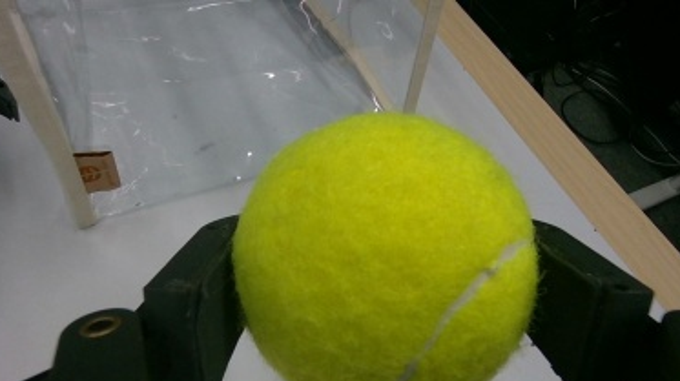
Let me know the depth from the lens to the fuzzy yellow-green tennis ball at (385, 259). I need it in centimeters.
Roughly 6.6 centimeters
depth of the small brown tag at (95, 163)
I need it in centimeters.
Roughly 20.6 centimeters
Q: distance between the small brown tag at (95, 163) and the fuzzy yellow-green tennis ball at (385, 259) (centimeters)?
Roughly 19.9 centimeters
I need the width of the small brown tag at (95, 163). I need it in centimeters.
Roughly 1.8 centimeters
